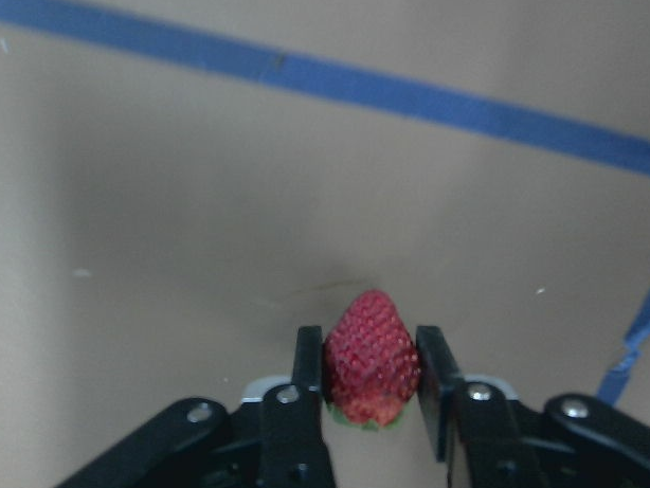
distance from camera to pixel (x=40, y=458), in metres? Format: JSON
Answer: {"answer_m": 0.190}
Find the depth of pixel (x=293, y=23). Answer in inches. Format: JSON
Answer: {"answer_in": 5.2}
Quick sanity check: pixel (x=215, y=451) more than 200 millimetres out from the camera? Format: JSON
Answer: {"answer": false}
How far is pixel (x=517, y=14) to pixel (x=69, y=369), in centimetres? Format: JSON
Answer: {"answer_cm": 18.1}
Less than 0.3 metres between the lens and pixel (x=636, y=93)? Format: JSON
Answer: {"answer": true}
